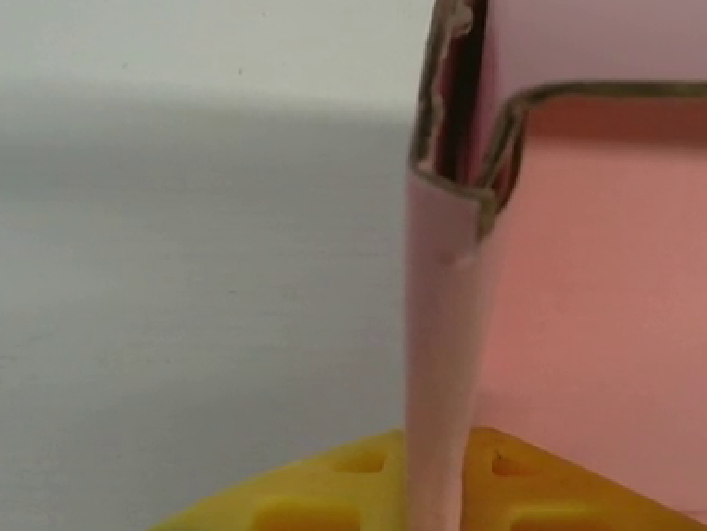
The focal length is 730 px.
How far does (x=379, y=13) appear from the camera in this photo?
32.4 centimetres

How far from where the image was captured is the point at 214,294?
0.233 metres

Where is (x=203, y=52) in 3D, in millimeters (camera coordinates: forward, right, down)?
(285, -58, -83)

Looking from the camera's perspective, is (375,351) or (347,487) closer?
(347,487)

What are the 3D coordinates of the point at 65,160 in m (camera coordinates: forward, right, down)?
(0.246, -0.093, -0.035)

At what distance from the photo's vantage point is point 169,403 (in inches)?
8.36

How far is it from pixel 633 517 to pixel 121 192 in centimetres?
20.9

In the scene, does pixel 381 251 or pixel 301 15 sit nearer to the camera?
pixel 381 251

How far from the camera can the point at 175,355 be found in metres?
0.220

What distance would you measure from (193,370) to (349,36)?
0.164 m

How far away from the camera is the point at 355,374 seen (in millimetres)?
229

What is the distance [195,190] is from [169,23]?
0.272 feet

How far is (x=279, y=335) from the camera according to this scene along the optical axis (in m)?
0.231

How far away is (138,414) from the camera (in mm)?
209

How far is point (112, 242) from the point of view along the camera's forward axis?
23.4 cm

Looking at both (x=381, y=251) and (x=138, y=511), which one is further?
(x=381, y=251)

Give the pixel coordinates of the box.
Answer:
[444,366]
